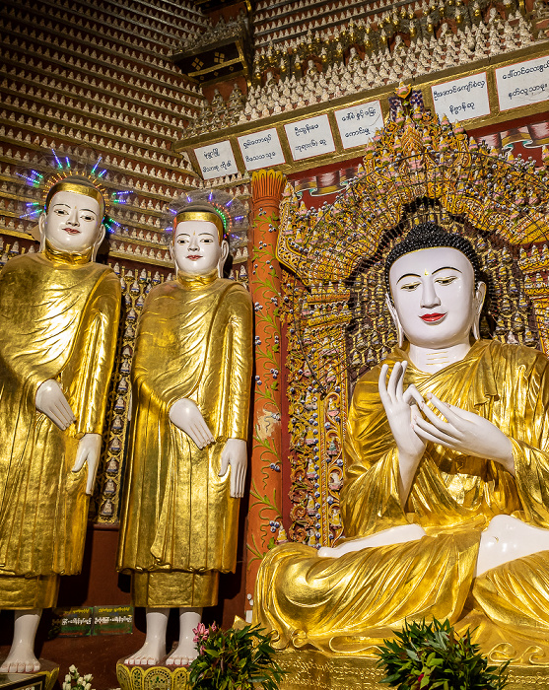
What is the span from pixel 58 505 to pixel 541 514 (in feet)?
9.35

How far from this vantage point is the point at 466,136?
477 cm

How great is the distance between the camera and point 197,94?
21.1ft

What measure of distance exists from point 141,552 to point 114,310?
1.75 metres

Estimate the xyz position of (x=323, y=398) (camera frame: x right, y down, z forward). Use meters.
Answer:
(0.36, 0.39, 4.73)

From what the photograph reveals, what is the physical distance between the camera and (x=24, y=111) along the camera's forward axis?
5512mm

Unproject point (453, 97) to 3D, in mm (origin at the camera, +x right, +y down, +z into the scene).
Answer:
(1410, -1949, 5109)

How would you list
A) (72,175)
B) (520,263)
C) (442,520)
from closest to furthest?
(442,520)
(520,263)
(72,175)

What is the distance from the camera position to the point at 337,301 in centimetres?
457

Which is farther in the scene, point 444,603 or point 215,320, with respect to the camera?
point 215,320

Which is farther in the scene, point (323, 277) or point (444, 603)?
point (323, 277)

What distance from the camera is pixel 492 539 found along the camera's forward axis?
3.18 metres

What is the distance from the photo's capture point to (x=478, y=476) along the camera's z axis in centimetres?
366

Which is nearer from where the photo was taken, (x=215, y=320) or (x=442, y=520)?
(x=442, y=520)

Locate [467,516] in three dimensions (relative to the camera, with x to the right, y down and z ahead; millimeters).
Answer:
(1064, 942, 3580)

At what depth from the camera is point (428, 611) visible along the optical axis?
117 inches

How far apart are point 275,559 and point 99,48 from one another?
502 cm

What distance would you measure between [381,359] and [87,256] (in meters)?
2.35

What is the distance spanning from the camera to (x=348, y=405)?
4.65 metres

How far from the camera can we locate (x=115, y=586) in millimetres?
4477

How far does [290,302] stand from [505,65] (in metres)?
2.42

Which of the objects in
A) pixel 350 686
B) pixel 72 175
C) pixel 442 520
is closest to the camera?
pixel 350 686

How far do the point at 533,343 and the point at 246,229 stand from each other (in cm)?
242
